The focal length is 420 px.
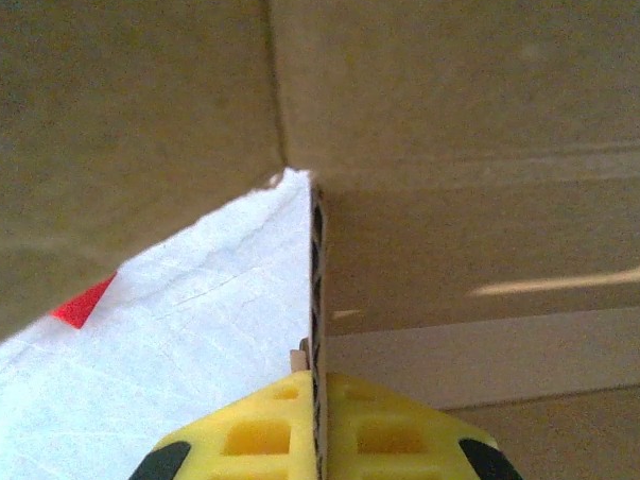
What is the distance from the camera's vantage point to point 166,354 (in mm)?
186

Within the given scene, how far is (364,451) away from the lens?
0.069 meters

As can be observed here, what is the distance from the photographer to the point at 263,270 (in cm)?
20.8

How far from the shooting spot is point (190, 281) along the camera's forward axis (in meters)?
0.203

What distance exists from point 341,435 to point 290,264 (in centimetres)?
14.7

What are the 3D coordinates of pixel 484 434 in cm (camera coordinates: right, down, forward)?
(2.6, 3.1, 6.5)

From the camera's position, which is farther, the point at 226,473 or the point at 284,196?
the point at 284,196

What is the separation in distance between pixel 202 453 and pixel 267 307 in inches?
5.46

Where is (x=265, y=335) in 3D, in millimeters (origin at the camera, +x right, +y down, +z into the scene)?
(-25, 44, 192)

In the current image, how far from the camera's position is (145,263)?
20.6 cm

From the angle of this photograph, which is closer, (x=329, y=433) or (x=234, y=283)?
(x=329, y=433)

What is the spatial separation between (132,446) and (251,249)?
0.100 metres

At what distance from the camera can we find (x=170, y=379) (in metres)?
0.181

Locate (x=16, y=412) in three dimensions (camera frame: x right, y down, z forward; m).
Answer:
(-0.127, 0.072, 0.173)

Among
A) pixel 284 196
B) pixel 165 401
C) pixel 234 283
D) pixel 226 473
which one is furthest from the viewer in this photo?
pixel 284 196

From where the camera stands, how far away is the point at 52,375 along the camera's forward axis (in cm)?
18.0

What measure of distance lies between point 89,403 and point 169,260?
0.071m

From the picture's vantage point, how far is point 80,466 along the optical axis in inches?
6.47

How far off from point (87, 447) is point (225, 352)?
65 millimetres

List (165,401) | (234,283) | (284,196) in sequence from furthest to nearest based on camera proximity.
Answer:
(284,196) → (234,283) → (165,401)

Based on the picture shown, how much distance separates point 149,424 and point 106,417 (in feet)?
0.060

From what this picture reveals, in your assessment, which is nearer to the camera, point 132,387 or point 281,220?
point 132,387

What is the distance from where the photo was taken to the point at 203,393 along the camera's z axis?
0.588 feet
